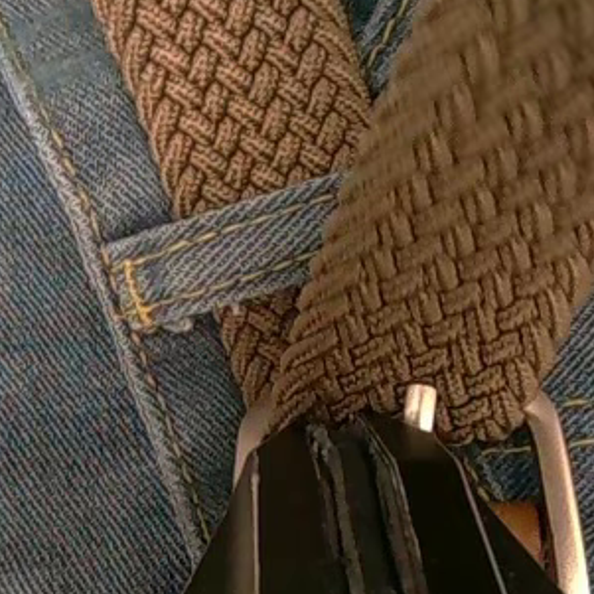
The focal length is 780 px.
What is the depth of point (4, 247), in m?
0.12
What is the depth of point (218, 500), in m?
0.11
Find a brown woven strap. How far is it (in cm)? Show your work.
Pixel: (222, 16)
Opposite edges: (125, 72), (340, 5)
Apparent size = √((340 − 125)² + (72 − 5)²) = 225 px
Physical size ≈ 3.2 cm
Depth = focal length × physical size / apparent size = 780 × 3.2 / 225 = 11.1 cm
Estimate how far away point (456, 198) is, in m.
0.08
